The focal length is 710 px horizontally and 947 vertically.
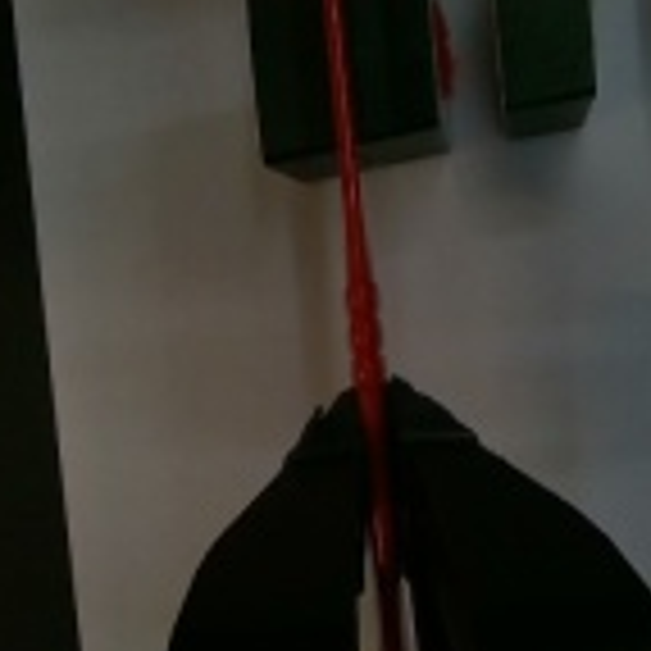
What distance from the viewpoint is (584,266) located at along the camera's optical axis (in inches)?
7.68

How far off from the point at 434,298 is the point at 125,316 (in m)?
0.099

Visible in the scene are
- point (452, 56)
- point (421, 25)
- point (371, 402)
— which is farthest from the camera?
point (452, 56)

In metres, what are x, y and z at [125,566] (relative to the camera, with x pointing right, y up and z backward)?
(-0.066, -0.059, -0.234)

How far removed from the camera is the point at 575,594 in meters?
0.076

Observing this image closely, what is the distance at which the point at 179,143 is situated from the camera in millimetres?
224

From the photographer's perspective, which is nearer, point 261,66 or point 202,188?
point 261,66

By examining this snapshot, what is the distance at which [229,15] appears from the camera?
8.62 inches

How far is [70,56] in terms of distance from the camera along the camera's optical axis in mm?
233

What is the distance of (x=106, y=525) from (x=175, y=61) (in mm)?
114

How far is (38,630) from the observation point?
0.796ft

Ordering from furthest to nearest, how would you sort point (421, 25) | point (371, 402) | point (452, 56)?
point (452, 56), point (421, 25), point (371, 402)

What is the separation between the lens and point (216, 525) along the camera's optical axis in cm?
22.5

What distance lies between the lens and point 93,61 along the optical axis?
0.231 metres

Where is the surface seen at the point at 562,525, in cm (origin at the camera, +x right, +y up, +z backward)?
(2.9, -1.9, -8.7)

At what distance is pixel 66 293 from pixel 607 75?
0.173 metres

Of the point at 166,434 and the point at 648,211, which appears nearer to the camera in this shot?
the point at 648,211

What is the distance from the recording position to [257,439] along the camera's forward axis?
221 millimetres

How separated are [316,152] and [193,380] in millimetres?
79

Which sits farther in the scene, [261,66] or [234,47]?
[234,47]

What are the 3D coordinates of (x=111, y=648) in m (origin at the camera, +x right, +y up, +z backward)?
(-0.071, -0.081, -0.236)

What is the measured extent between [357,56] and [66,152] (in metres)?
0.113
